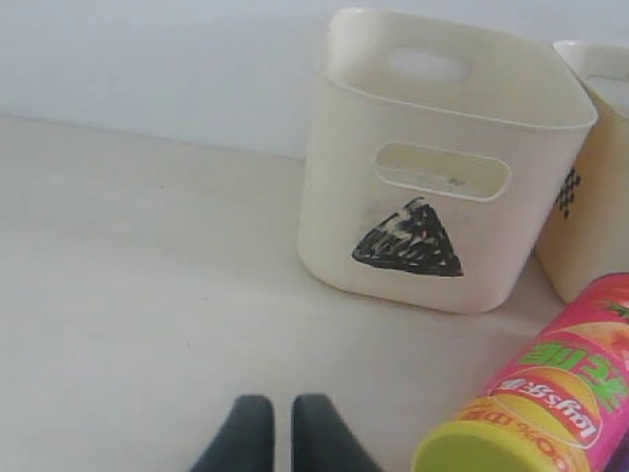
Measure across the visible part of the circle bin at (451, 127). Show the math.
True size ~ 15.5 cm
Opposite edges: (310, 138), (558, 188)
Size in the image = sqrt((558 - 310)**2 + (188 - 138)**2) = 253 px
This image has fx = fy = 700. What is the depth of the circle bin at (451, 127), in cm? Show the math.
Depth = focal length * true size / size in the image = 700 * 15.5 / 253 = 42.9 cm
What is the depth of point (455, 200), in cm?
42.9
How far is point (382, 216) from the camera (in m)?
0.44
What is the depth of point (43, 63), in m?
0.63
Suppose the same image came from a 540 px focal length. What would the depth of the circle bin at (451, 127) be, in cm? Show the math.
Depth = focal length * true size / size in the image = 540 * 15.5 / 253 = 33.1 cm
